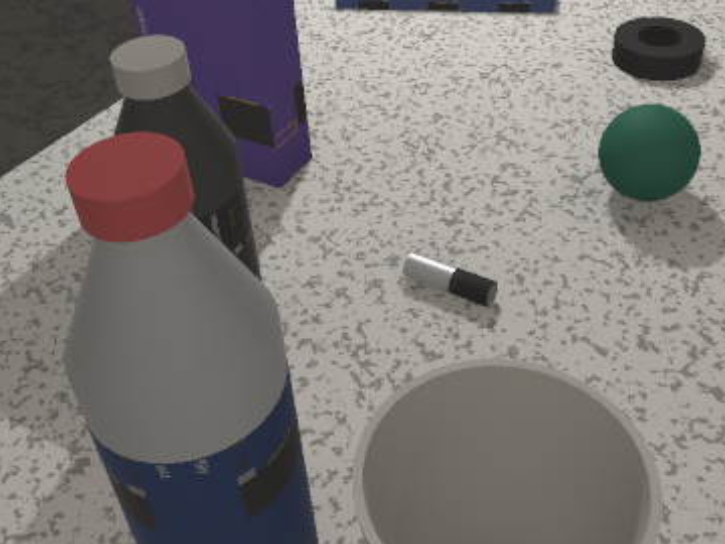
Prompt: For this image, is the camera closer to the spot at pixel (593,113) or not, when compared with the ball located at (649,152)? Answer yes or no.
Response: No

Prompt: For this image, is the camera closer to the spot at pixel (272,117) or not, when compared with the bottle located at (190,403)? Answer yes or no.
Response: No

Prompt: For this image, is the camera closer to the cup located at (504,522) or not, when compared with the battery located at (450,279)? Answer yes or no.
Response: Yes

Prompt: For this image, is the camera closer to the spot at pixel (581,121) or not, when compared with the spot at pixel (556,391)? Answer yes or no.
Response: No

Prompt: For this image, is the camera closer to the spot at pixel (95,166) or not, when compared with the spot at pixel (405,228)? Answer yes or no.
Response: Yes

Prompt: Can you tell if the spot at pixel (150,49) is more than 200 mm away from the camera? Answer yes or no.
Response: Yes

